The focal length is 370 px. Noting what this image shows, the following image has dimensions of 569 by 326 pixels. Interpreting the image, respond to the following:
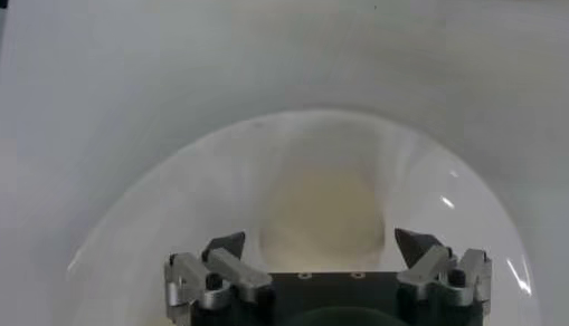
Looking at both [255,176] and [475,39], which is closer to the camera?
[255,176]

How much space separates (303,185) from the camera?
0.773ft

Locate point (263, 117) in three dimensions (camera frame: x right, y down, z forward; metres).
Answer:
(-0.012, -0.027, 0.218)

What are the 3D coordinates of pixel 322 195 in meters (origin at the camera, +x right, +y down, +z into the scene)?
(0.025, 0.021, 0.239)

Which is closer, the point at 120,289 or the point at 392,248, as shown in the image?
the point at 120,289

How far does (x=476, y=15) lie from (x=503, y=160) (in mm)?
109

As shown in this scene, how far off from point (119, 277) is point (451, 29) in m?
0.272

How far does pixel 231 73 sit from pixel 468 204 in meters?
0.181

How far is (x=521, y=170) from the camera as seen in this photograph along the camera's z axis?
0.881 ft

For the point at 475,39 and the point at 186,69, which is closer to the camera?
the point at 186,69

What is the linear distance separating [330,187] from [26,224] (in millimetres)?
184

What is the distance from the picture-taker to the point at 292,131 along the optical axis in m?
0.223

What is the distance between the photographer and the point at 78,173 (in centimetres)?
22.8

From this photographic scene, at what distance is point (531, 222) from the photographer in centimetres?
27.1

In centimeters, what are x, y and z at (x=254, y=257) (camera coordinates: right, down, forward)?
(-1.9, 6.0, 23.7)

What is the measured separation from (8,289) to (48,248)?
0.032 m

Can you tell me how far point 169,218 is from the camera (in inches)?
8.71

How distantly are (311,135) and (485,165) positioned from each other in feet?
0.459

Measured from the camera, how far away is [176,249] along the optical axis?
227 millimetres

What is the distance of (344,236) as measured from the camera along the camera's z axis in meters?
0.245

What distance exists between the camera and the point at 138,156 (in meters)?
0.232
